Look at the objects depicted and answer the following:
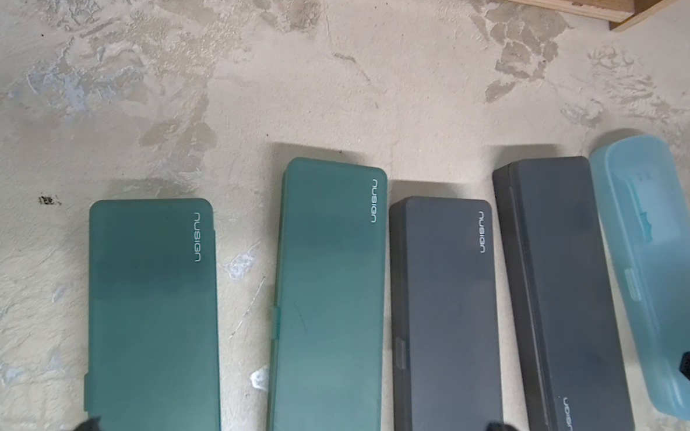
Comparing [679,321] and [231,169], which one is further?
[679,321]

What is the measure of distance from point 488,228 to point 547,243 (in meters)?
0.050

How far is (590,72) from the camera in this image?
0.373 m

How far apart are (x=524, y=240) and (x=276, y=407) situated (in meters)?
0.204

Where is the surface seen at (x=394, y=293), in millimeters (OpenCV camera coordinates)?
(32, 50, 274)

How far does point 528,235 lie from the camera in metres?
0.297

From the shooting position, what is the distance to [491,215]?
287mm

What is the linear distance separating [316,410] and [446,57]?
26.2cm

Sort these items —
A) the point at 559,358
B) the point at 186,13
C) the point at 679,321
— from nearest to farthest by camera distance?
the point at 186,13
the point at 559,358
the point at 679,321

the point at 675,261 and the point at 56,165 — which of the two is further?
the point at 675,261

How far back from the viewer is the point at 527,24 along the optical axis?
35.5 centimetres

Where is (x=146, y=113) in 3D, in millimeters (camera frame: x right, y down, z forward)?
(-129, -61, 240)

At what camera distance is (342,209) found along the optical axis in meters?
0.250

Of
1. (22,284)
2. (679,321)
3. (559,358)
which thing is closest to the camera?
(22,284)

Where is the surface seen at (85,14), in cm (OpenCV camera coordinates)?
(-16.7, -12.1, 23.4)

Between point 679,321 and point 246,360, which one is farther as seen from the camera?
point 679,321

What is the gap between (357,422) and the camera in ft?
0.776

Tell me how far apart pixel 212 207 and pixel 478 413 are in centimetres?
21.0

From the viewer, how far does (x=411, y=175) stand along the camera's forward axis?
300 millimetres

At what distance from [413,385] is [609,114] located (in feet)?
0.949

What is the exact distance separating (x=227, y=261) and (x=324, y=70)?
0.478 feet

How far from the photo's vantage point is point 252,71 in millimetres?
267

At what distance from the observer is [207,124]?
9.92 inches
